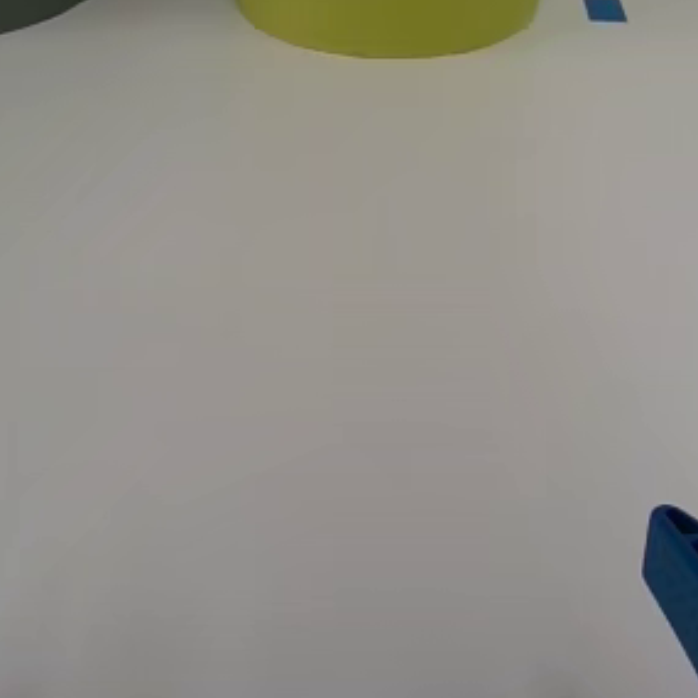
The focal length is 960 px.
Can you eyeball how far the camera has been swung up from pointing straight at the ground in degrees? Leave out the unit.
48
